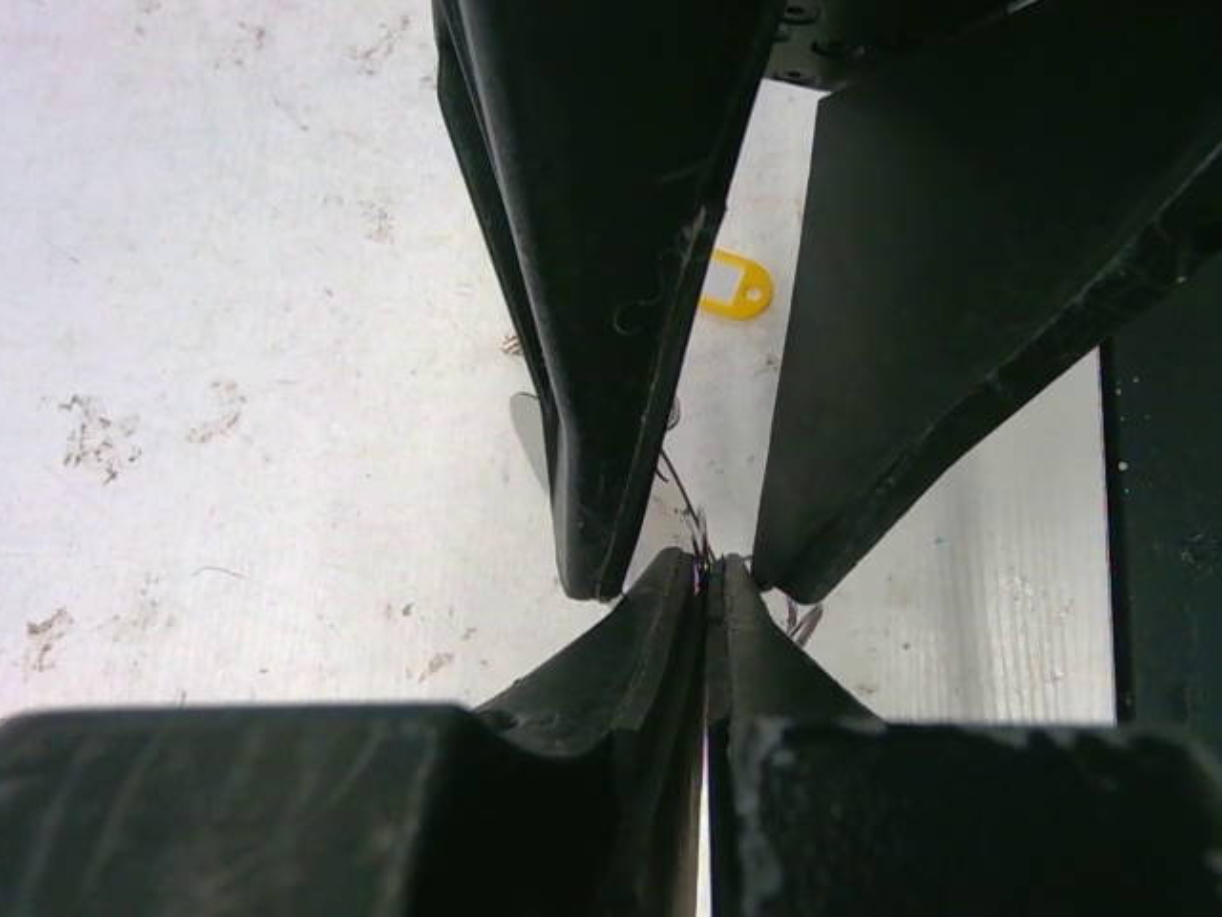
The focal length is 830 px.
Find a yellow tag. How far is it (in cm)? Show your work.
Location: (739, 291)
Edge pixels: (730, 319), (748, 258)
Span in the image = sqrt((748 - 730)^2 + (319 - 258)^2) = 64 px
True span ≈ 2.2 cm
Distance = focal length * true span / span in the image = 830 * 2.2 / 64 = 28.5 cm
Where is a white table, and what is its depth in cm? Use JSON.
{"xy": [216, 383], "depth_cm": 29.3}
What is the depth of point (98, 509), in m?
0.286
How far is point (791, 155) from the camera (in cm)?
29.3
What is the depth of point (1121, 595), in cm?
25.1
